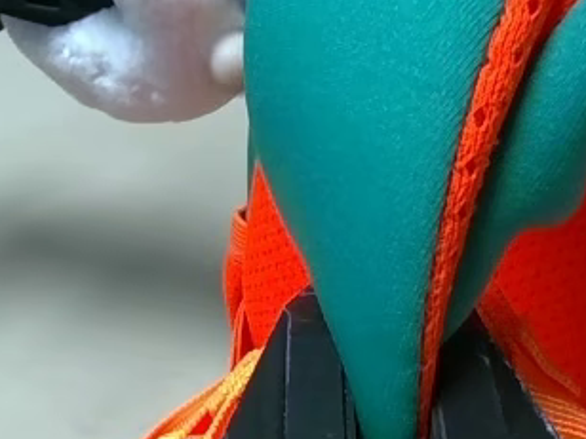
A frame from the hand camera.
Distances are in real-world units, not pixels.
Give an estimate of the distance between the point at (252, 291) and the point at (522, 152). A rough figure will do.
12cm.
Is the teal strap near (370, 190) nearer the camera than the point at (252, 291), or is it the reverse?
The teal strap near (370, 190).
How far is the point at (463, 206) from me, looking through this camera? A rough figure will do.
8cm.
Depth reading at the point at (206, 329)? A rough figure will do.
34cm.
If you stretched a string from the teal strap near (370, 190) straight to the point at (463, 206), how long would it be? A rough figure will do.
1cm.
In this picture, how far from the camera is the point at (465, 270)? A rough figure will do.
9cm.
Depth reading at the point at (381, 289)? A rough figure will do.
9cm.
Camera-to-point at (522, 152) range? A rough figure will do.
8cm.
